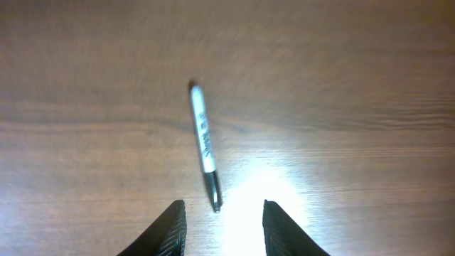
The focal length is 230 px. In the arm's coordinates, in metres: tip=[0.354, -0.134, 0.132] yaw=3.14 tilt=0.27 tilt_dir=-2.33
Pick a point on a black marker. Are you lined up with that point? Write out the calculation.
Black marker: at (201, 121)
Going straight down, the gripper lands at: (199, 129)
Error right in the picture ≈ 0.001 m
Error up in the picture ≈ 0.009 m
Picture right, in the arm's axes = (cos(yaw), sin(yaw)) = (cos(3.14), sin(3.14)) = (-1.000, 0.002)
Picture up, in the arm's axes = (-sin(yaw), cos(yaw)) = (-0.002, -1.000)
Move = error right * picture right + error up * picture up = 0.001 * (-1.000, 0.002) + 0.009 * (-0.002, -1.000) = (-0.001, -0.009) m
Target = tip + move = (0.354, -0.134) + (-0.001, -0.009) = (0.353, -0.143) m
Length of the move = sqrt((-0.001)^2 + (-0.009)^2) = 0.009 m
Lined up (within 0.02 m)? 0.009 < 0.02, so yes
